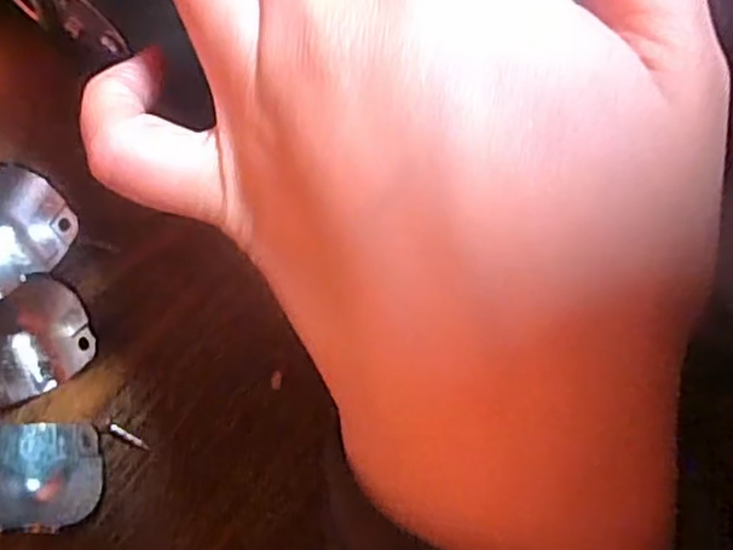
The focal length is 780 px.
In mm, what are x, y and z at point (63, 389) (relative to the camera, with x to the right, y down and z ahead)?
(-87, 33, 215)

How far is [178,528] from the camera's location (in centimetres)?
21.3

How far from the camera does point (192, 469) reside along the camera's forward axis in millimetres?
218

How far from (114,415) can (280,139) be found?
0.401ft

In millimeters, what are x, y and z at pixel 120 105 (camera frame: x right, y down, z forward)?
(-46, -31, 140)

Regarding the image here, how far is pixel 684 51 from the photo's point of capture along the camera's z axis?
0.12m

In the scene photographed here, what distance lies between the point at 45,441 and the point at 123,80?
0.377ft

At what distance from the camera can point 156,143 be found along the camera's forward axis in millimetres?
138

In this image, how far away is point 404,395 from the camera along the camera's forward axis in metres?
0.13

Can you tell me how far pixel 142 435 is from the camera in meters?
0.22

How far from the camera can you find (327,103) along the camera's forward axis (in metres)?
0.12

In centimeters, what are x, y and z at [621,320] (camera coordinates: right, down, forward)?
(3.6, 0.7, 12.0)

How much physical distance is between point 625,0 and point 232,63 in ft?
0.20

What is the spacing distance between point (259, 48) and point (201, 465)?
13.3cm

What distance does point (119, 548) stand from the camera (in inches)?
8.23

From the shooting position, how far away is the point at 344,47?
0.394 ft

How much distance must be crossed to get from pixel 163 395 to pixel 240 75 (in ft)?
0.40
